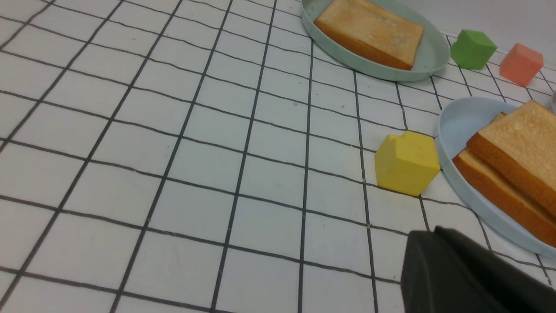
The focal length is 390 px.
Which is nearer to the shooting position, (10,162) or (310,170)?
(10,162)

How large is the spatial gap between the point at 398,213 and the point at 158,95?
0.21 meters

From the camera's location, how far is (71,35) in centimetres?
33.3

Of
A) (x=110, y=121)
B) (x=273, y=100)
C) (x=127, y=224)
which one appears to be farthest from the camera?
(x=273, y=100)

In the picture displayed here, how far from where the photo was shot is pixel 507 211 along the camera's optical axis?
12.96 inches

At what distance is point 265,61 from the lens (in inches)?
15.66

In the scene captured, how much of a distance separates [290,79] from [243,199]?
0.17m

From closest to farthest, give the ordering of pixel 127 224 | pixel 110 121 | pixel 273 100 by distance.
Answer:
1. pixel 127 224
2. pixel 110 121
3. pixel 273 100

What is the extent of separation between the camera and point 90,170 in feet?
0.81

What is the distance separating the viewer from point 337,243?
26.4 centimetres

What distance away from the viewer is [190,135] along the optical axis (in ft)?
0.96

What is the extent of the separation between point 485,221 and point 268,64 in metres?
0.24

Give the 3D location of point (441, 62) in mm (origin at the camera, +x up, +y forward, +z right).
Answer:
(123, 487, 199)

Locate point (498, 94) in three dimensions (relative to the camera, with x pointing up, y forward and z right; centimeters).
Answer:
(8.3, 48.6, 26.7)

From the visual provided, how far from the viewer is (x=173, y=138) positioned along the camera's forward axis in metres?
0.29

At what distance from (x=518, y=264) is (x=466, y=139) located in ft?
0.47

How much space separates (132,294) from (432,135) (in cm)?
30.8

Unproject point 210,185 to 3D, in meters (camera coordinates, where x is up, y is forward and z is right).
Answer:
(-0.016, 0.266, -0.048)

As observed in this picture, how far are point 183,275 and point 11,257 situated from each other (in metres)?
0.09

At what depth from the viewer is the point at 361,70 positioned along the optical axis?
423 mm

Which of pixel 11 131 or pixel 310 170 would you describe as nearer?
pixel 11 131

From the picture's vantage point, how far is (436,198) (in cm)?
32.5
